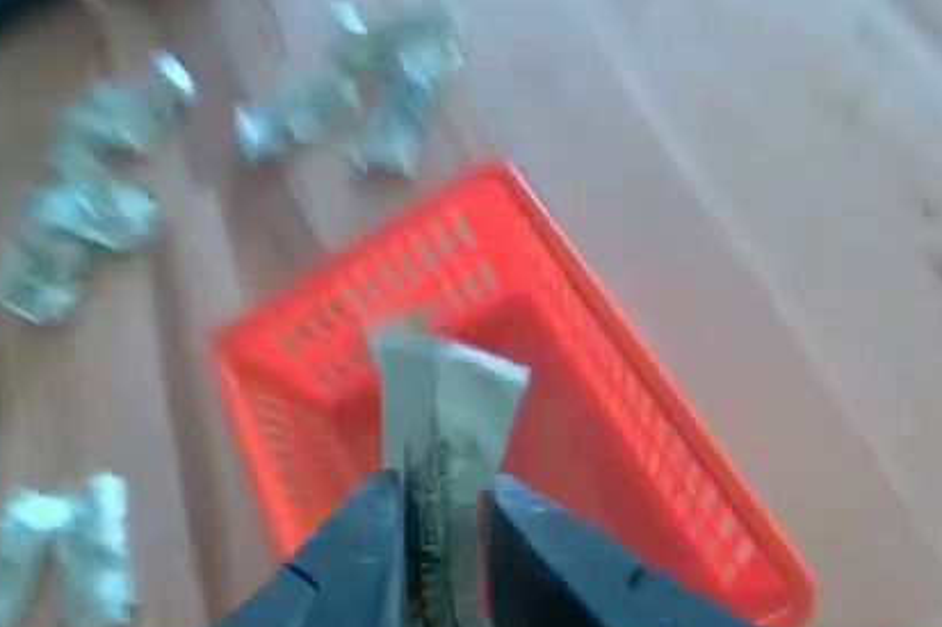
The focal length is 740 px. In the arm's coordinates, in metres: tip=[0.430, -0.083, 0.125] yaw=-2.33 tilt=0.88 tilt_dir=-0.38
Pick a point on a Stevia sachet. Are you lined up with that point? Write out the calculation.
Stevia sachet: at (441, 468)
Where the gripper would land if lowered vertically: (450, 499)
Offset right in the picture ≈ 0.001 m
Offset up in the picture ≈ 0.004 m
Picture right, in the arm's axes = (cos(yaw), sin(yaw)) = (cos(-2.33), sin(-2.33)) = (-0.688, -0.725)
Picture up, in the arm's axes = (-sin(yaw), cos(yaw)) = (0.725, -0.688)
Move = offset right × picture right + offset up × picture up = 0.001 × (-0.688, -0.725) + 0.004 × (0.725, -0.688) = (0.002, -0.003) m
Target = tip + move = (0.430, -0.083) + (0.002, -0.003) = (0.432, -0.086) m
Length of the move = √(0.002² + (-0.003)²) = 0.004 m
Lined up (within 0.02 m)? 0.004 < 0.02, so yes
